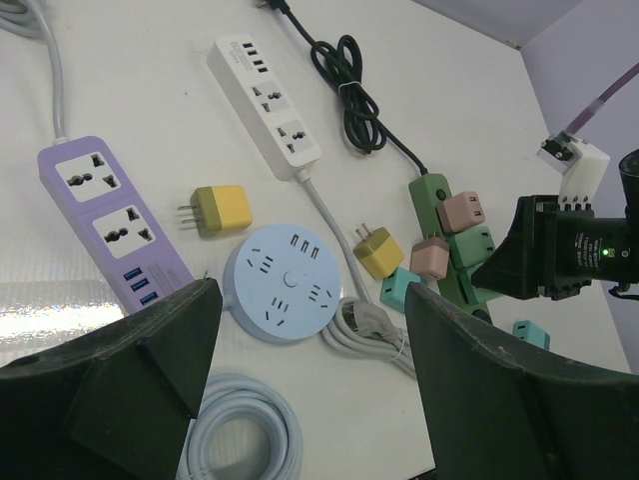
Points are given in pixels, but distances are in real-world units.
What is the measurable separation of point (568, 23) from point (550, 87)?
127 millimetres

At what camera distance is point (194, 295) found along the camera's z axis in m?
0.121

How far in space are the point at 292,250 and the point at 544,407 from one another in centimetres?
31.8

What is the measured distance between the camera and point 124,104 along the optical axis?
35.3 cm

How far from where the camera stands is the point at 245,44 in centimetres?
41.1

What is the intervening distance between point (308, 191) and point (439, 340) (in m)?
0.342

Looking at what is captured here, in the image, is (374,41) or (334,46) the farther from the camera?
(374,41)

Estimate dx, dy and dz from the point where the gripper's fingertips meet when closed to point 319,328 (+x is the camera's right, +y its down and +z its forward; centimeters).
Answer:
(0.0, 6.1, 20.5)

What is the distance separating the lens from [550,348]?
22.72 inches

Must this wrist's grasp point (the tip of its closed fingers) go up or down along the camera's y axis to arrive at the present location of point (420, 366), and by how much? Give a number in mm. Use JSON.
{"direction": "down", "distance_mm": 22}

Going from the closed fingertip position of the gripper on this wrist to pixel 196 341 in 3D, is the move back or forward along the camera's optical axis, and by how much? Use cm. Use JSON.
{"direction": "back", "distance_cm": 2.8}

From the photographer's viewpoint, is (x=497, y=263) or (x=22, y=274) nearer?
(x=22, y=274)

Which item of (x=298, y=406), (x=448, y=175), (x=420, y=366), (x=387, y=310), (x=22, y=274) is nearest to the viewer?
(x=420, y=366)

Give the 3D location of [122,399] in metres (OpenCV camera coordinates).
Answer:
(-0.041, 0.032, 0.079)

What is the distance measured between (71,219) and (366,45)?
46.7 cm

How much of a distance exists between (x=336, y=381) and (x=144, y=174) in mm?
262

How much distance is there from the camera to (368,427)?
0.382 metres

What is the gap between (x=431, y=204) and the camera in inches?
19.35

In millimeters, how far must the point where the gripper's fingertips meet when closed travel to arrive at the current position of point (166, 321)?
61

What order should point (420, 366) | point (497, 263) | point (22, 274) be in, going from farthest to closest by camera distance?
point (497, 263)
point (22, 274)
point (420, 366)

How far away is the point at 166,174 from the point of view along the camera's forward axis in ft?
1.161

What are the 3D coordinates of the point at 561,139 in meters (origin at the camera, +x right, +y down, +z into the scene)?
(0.219, -0.096, 0.356)

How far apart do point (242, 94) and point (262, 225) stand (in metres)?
0.136

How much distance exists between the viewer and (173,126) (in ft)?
1.220

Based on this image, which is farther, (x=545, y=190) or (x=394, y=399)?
(x=545, y=190)

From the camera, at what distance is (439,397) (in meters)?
0.101

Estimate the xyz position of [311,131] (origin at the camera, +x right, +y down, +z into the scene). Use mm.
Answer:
(-15, -132, 462)
